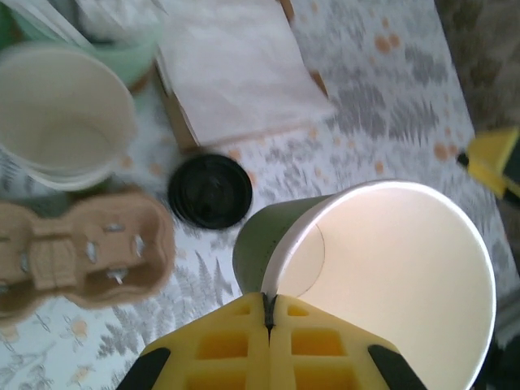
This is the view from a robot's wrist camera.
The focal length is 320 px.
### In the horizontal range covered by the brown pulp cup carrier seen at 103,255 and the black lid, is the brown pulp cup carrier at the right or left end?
left

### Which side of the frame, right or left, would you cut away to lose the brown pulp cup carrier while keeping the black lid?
left

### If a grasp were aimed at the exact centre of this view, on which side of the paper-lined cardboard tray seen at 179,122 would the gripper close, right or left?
right

